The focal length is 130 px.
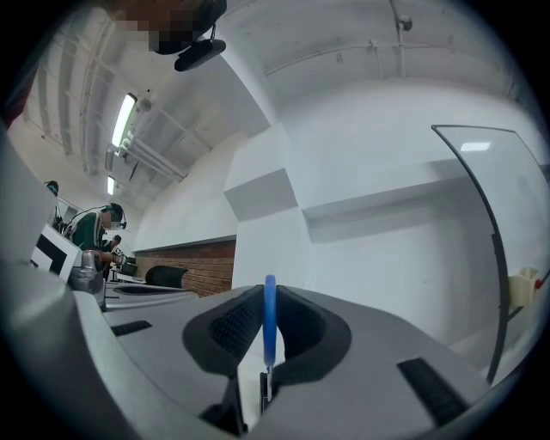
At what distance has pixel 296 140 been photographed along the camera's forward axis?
36.36 inches

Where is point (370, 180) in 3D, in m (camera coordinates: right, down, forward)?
(0.477, -0.198, 0.540)

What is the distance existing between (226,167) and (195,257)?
3.445 ft

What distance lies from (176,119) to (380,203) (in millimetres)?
2832

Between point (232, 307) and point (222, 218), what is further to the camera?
point (222, 218)

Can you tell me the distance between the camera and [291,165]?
27.40 inches

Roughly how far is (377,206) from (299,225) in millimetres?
465

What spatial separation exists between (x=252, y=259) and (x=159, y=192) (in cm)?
404.0

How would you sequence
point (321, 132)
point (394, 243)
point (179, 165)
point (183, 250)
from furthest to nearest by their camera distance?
1. point (179, 165)
2. point (183, 250)
3. point (321, 132)
4. point (394, 243)

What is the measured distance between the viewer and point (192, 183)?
1765mm

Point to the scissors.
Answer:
(269, 330)

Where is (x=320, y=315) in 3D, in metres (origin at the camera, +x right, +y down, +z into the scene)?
(0.027, 0.056, 0.064)

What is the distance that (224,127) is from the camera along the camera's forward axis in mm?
1675

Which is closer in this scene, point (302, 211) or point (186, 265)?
point (302, 211)

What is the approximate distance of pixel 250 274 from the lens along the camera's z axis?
0.624 meters

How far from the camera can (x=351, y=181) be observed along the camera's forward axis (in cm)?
58.9

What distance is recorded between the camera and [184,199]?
1657 mm

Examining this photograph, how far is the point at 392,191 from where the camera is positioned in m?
0.480
